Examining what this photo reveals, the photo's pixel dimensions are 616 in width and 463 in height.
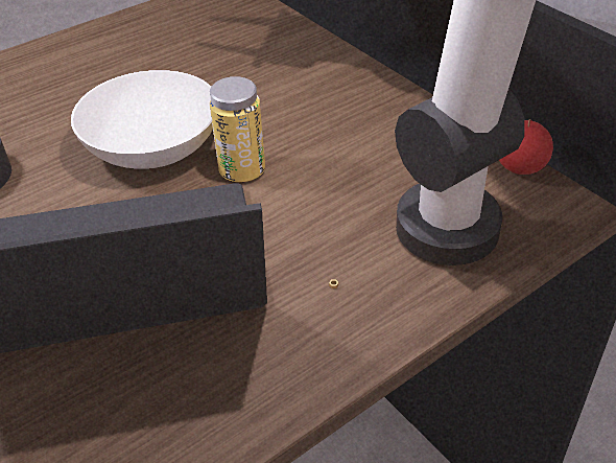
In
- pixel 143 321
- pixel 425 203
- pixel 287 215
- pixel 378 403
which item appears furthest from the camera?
pixel 378 403

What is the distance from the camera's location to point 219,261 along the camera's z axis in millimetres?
741

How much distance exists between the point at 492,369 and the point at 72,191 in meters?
0.833

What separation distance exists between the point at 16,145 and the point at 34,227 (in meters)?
0.200

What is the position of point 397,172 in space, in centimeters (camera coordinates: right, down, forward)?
(11.9, -7.8, 101.2)

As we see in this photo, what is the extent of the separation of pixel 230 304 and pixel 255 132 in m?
0.245

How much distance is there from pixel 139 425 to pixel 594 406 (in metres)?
1.402

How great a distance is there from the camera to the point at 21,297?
0.723 metres

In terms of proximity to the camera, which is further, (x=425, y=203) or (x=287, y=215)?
(x=287, y=215)

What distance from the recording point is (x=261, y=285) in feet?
2.631

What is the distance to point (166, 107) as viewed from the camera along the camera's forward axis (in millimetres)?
1112

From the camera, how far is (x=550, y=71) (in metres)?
0.988

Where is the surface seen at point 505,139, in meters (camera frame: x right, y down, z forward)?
(0.210, -0.098, 0.803)

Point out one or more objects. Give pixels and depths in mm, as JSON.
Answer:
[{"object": "jar", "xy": [237, 129], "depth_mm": 942}, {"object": "bowl", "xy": [144, 118], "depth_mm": 1107}, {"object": "laptop", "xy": [99, 270], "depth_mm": 710}]

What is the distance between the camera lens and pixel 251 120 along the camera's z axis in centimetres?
94.2

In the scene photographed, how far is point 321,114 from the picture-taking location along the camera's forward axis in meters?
1.116

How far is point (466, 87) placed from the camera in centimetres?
73.7
